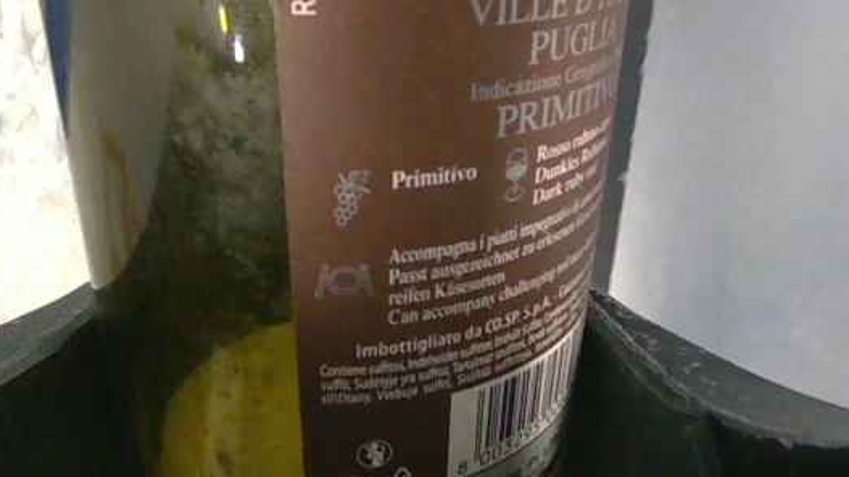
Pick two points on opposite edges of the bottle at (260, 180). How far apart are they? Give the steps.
Physical size: about 6.2 cm
Edge pixels: (74, 180), (603, 180)
Size in pixels = 603 - 74 = 529 px
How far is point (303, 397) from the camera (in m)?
0.08
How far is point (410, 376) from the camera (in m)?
0.08
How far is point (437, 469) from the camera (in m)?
0.08
